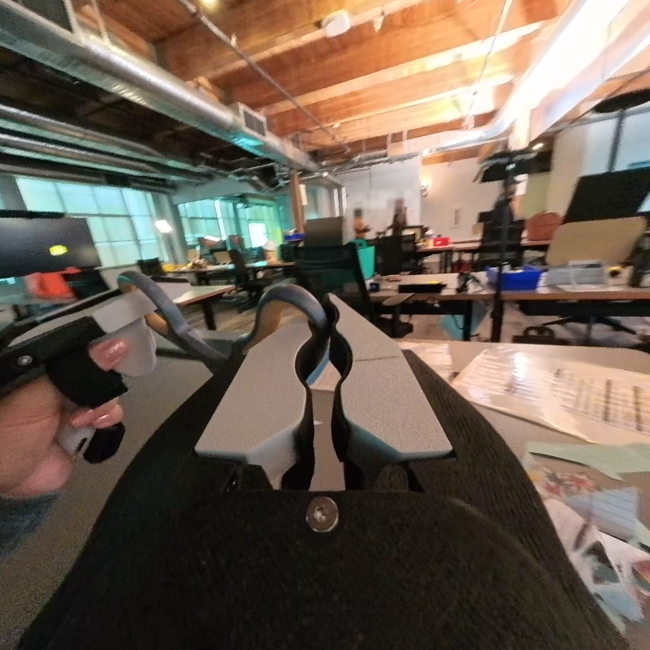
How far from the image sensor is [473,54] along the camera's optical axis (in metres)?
4.073

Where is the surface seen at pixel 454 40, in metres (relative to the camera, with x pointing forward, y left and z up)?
(3.286, -1.556, 3.429)

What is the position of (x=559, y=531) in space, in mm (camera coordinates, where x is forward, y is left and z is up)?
(206, -177, -156)

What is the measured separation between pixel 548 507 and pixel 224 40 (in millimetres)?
3753

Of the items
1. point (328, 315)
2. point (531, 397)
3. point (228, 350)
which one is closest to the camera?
point (328, 315)

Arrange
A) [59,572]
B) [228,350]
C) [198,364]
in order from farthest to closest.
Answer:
1. [228,350]
2. [198,364]
3. [59,572]

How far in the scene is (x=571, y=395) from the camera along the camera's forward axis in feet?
1.232

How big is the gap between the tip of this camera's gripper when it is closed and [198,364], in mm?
538

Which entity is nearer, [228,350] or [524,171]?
[228,350]

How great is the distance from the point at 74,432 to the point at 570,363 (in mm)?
644

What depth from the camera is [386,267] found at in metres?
2.848

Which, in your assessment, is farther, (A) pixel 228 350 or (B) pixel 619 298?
(B) pixel 619 298

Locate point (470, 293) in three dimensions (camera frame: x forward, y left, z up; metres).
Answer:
(1.519, -0.808, 0.174)

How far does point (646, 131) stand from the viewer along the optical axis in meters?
4.768

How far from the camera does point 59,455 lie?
0.184 metres

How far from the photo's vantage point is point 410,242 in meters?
3.552

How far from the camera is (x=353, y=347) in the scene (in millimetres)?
98

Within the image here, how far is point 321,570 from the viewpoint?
43 millimetres

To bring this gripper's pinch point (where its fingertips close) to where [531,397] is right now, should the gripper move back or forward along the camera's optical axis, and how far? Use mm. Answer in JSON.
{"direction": "forward", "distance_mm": 226}

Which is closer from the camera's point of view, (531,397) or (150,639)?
(150,639)

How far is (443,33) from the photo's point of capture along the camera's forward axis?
10.818 ft

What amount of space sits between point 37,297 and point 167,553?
4810 mm

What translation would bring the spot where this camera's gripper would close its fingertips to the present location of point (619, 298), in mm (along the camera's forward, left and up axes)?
(1147, -1404, 113)

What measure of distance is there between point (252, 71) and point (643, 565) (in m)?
5.590

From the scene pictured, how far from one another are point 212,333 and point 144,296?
65.2cm

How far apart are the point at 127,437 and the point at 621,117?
3.964m

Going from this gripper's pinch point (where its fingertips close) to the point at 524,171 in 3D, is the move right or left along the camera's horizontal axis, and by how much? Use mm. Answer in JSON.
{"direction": "right", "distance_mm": 971}
